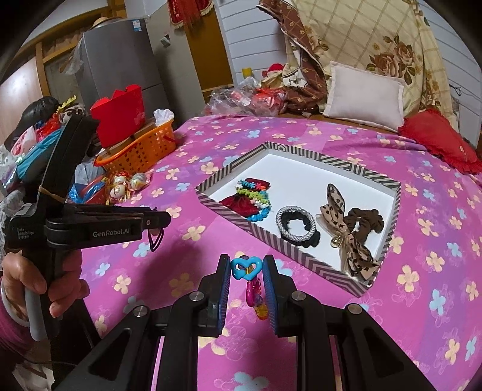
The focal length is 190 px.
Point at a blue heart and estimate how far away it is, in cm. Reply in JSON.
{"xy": [238, 273], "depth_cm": 12.2}
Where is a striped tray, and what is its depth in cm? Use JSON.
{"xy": [355, 285], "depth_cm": 16.6}
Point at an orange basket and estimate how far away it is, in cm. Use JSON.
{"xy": [134, 155], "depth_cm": 50.6}
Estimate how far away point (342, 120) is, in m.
0.692
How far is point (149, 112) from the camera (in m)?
1.124
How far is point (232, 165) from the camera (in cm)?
39.0
